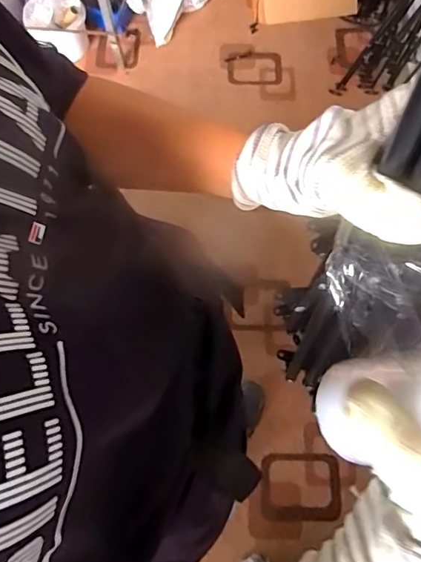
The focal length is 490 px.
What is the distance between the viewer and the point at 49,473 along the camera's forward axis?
18.0 centimetres

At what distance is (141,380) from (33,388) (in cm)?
7.7

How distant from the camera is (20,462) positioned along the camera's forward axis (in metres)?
0.170

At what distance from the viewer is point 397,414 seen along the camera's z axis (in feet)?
0.613

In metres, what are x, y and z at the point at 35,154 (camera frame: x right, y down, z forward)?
(-0.075, -0.058, 0.208)

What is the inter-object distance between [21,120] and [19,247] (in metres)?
0.053

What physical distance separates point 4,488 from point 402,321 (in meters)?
0.182

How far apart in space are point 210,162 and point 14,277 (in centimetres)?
13.4

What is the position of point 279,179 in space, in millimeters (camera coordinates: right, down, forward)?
(36, -56, 247)

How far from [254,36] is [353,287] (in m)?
1.604

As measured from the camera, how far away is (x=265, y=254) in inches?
59.05

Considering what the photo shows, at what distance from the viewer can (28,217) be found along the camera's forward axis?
0.671ft

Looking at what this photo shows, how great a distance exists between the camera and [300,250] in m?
1.480

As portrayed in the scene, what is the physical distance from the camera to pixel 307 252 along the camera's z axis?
147.5 cm

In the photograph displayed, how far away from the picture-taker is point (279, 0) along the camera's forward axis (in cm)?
146.0

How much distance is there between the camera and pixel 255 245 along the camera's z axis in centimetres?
149.6

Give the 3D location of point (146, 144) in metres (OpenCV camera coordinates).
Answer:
(-0.041, -0.091, 0.305)
